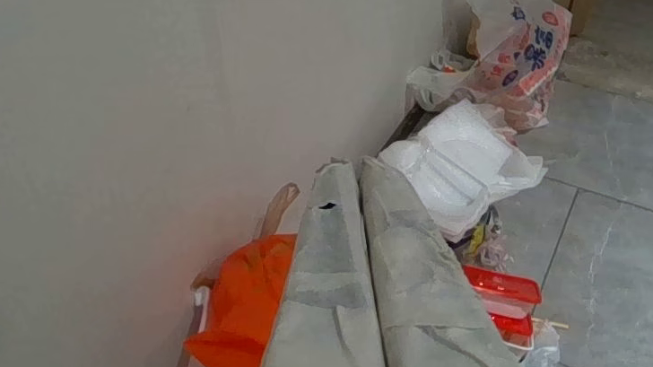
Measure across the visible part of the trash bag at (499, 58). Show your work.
Actual size ~ 24.8 cm
Edge pixels: (444, 40), (554, 77)
Size in pixels = sqrt((554 - 444)**2 + (77 - 40)**2) = 116 px
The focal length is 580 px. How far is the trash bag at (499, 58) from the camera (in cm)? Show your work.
Distance from the camera = focal length * actual size / size in pixels = 580 * 24.8 / 116 = 124.0 cm
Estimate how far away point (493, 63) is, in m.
1.18
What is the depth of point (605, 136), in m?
1.26
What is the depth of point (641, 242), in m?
1.05
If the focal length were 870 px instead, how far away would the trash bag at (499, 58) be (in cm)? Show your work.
Distance from the camera = focal length * actual size / size in pixels = 870 * 24.8 / 116 = 186.0 cm
